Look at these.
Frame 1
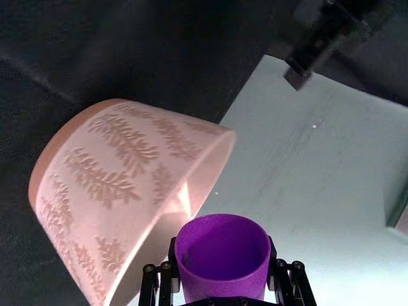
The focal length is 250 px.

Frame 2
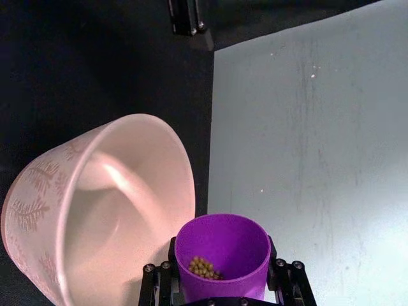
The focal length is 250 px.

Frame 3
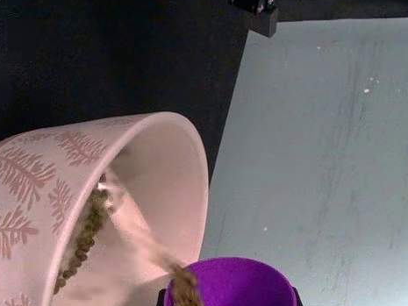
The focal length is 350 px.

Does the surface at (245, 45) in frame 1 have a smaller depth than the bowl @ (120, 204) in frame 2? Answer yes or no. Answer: no
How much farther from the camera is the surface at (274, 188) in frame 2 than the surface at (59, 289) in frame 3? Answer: 49.8 centimetres
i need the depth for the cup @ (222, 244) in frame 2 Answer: approximately 16.4 centimetres
